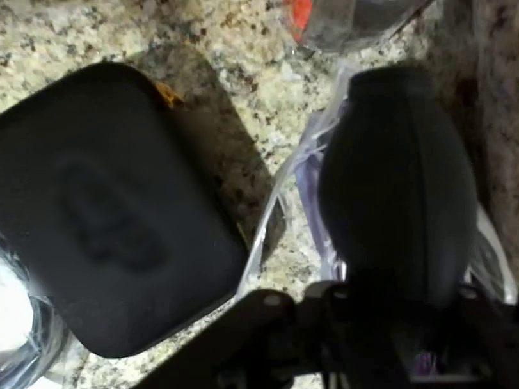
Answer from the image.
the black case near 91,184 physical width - 9.5 cm
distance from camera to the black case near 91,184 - 21.8 cm
